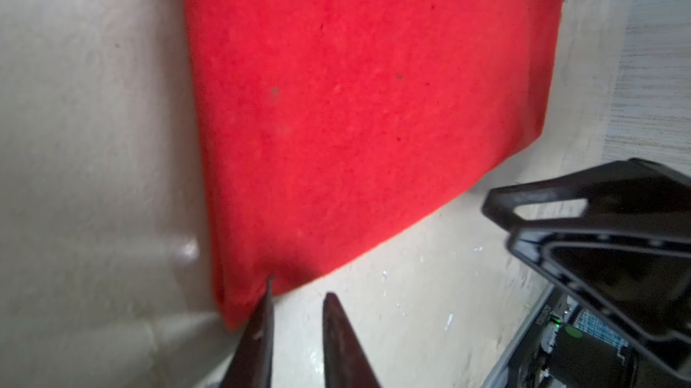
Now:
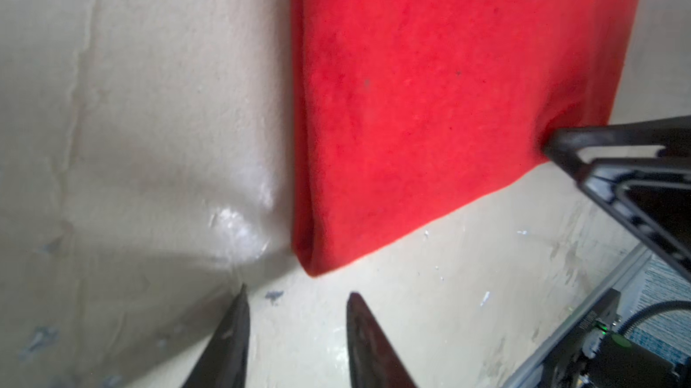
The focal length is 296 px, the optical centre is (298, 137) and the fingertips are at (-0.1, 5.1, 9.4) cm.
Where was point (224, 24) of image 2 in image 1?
[118, 89]
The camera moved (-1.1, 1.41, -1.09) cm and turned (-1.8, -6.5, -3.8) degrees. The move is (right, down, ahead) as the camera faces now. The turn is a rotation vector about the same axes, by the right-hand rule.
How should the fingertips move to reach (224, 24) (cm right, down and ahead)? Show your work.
In image 1: (118, 89)
Lens distortion: small
With the camera's turn undone = (118, 89) rotated by (1.8, 6.5, 3.8) degrees = (164, 72)
Parallax in x = 164 − 224 = -60 px
Pixels from centre = 164 − 298 = -134 px
Depth = (focal length × move right − pixels from centre × move ahead) ÷ parallax = (296 × (-1.1) − (-134) × (-1.09)) ÷ (-60) = (-325.6 − 146.06) ÷ (-60) = -471.66 ÷ (-60) = 7.9 cm
Right of the camera ≈ -1.9 cm
Down from the camera ≈ -2.8 cm
Offset = (right, down, depth) − fingertips = (-1.9, -2.8, 7.9) − (-0.1, 5.1, 9.4) = (-1.8, -7.9, -1.5) cm
Would the fingertips close on that exact spot? no
